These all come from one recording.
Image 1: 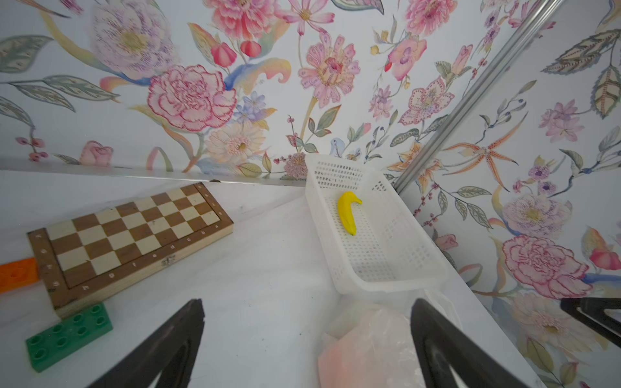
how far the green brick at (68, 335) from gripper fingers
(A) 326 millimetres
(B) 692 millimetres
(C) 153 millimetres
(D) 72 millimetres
(A)
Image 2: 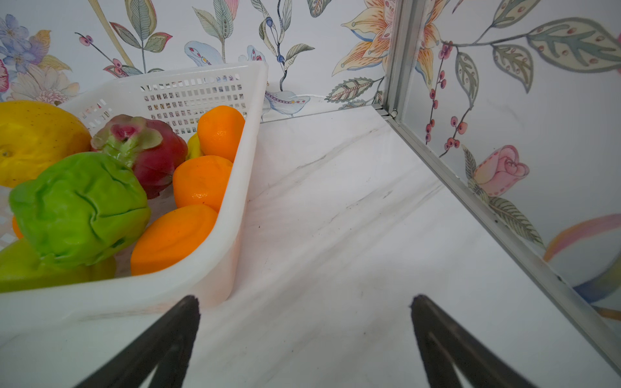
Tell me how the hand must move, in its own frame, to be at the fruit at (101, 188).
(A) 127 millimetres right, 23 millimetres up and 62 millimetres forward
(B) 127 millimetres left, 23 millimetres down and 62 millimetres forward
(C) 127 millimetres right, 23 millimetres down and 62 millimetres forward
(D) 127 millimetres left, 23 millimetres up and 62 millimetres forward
(D)
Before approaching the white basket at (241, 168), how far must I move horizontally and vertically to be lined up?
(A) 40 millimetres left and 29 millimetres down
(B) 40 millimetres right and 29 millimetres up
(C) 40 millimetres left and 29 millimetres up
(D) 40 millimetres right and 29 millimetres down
(C)
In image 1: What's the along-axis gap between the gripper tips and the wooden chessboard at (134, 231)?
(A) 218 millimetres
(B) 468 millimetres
(A)
